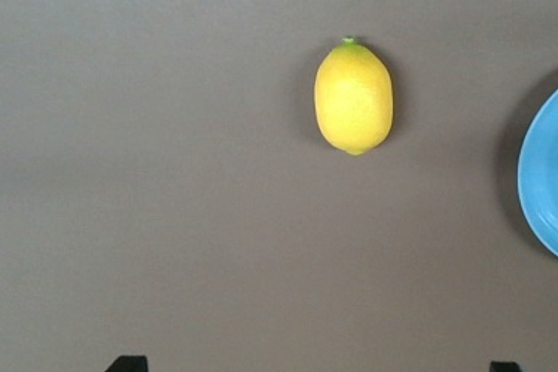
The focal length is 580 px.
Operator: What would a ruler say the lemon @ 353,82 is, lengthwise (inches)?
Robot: ~3.6 in
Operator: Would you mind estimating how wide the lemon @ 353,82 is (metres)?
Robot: ~0.061 m
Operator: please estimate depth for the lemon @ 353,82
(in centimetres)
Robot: ~44.3 cm
